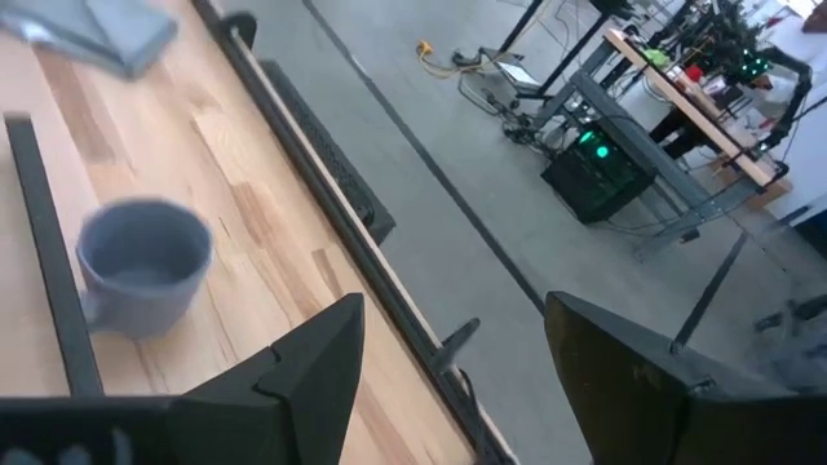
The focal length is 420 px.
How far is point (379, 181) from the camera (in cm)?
193.6
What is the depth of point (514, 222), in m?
2.27
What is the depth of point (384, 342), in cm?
47.7
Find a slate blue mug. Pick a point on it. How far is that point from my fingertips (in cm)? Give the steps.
Where the fingertips would meet: at (455, 306), depth ≈ 10.9 cm
Slate blue mug: at (145, 243), depth ≈ 35.9 cm
Ahead = object depth - fingertip depth = 35.9 - 10.9 = 25.0 cm
Right of the fingertips ≈ -24.3 cm
Down from the fingertips ≈ -1.1 cm
Total distance = sqrt(ahead^2 + right^2 + down^2) = sqrt(25.0^2 + (-24.3)^2 + (-1.1)^2) = 34.9 cm
